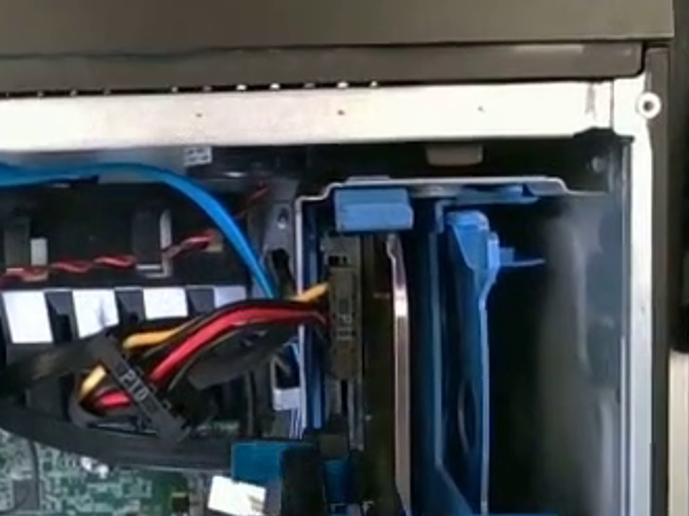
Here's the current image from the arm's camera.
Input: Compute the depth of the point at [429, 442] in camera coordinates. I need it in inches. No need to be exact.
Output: 9 in
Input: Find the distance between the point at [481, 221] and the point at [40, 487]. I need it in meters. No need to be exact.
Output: 0.22 m
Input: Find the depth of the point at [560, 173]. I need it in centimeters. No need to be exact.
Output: 18 cm
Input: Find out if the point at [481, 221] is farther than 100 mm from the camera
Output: yes
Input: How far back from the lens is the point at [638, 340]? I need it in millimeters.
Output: 178 mm
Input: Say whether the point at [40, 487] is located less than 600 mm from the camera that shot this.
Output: yes
